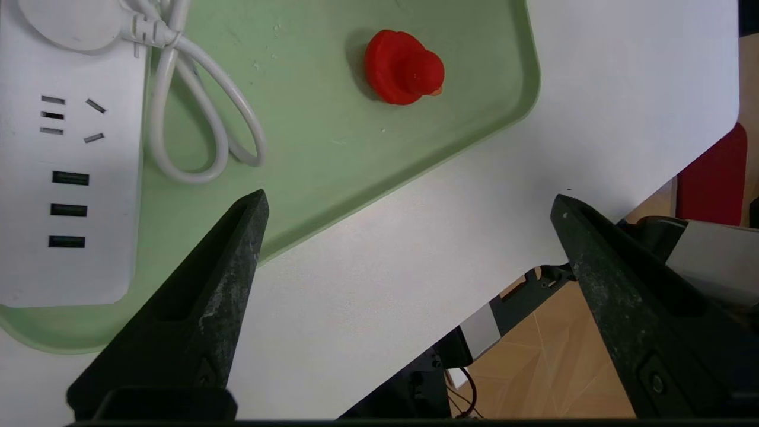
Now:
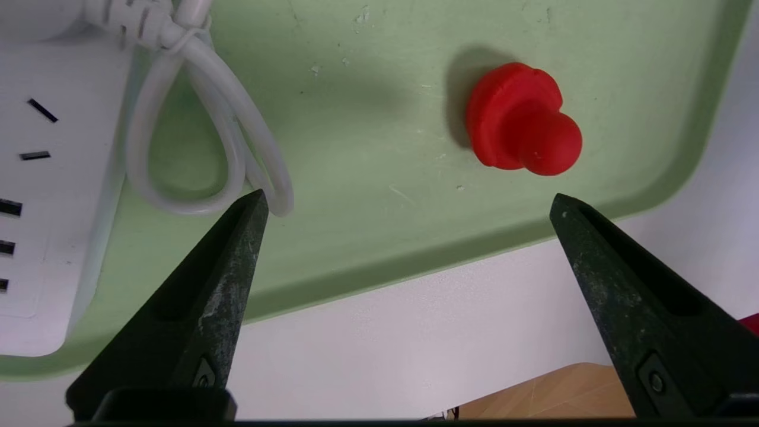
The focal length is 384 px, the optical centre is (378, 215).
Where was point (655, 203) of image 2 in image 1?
[526, 113]
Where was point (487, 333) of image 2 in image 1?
[450, 251]
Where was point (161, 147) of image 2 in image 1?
[164, 141]
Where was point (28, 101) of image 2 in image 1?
[86, 100]
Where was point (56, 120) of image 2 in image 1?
[104, 111]
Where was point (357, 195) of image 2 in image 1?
[311, 151]
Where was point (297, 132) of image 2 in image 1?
[256, 112]
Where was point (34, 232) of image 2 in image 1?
[99, 197]
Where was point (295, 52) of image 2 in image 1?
[240, 57]
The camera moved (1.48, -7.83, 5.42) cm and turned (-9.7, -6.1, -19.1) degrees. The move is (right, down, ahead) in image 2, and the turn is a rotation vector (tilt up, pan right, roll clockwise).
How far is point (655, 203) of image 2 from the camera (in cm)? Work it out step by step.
Same point in image 1: (526, 113)
Lens distortion: small
Corrected for the turn = (526, 113) rotated by (9.7, 6.1, 19.1) degrees = (624, 102)
Disparity in y = 102 - 203 = -101 px
Pixels from centre = 102 - 215 = -113 px
Depth = (focal length * move down - pixels from centre * move ahead) / disparity = (384 * (-7.83) - (-113) * 5.42) / (-101) = (-3006.72 - (-612.46)) / (-101) = -2394.26 / (-101) = 23.7 cm
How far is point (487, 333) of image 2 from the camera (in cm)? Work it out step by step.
Same point in image 1: (450, 251)
Lens distortion: small
Corrected for the turn = (450, 251) rotated by (9.7, 6.1, 19.1) degrees = (487, 216)
Disparity in y = 216 - 333 = -117 px
Pixels from centre = 216 - 215 = 1 px
Depth = (focal length * move down - pixels from centre * move ahead) / disparity = (384 * (-7.83) - 1 * 5.42) / (-117) = (-3006.72 - 5.42) / (-117) = -3012.14 / (-117) = 25.7 cm
